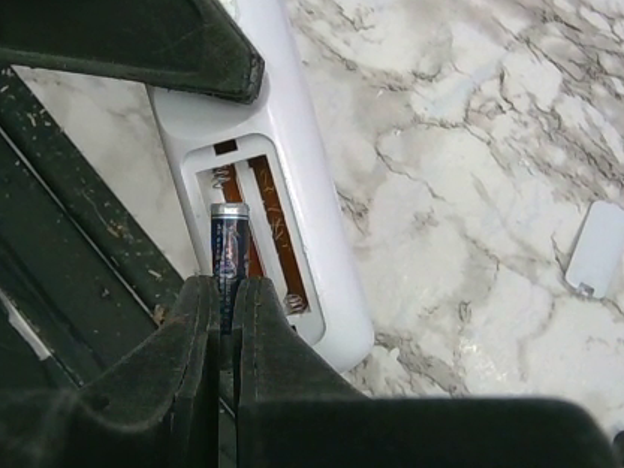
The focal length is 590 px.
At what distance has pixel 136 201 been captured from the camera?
0.367 meters

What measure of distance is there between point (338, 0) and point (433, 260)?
181mm

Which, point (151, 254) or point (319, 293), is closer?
point (319, 293)

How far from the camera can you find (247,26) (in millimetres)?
147

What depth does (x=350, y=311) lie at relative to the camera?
16.6 cm

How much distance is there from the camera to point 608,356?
0.386 metres

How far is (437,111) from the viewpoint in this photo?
1.269ft

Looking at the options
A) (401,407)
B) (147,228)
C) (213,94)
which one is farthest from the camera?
(147,228)

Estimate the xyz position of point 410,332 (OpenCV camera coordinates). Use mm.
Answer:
(61, 61, 377)

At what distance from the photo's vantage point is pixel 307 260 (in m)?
0.159

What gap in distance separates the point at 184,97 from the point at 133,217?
229 mm

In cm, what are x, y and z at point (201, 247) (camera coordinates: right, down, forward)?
(-3.1, 0.4, 16.4)

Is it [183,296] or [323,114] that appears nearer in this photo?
[183,296]

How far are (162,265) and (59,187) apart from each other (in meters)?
0.085

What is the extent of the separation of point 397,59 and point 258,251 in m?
0.262

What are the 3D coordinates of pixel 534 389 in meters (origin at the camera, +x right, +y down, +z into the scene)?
(0.138, 0.097, 0.381)

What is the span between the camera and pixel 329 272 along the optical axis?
16.2 cm

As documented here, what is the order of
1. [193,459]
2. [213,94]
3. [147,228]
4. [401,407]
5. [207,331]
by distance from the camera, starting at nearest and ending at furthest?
[401,407], [193,459], [207,331], [213,94], [147,228]

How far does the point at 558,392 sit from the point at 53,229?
1.099 ft

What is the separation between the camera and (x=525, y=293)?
0.384 m

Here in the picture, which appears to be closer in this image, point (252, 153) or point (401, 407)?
point (401, 407)

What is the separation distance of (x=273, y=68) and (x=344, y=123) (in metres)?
0.235

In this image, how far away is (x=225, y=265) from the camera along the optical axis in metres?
0.139
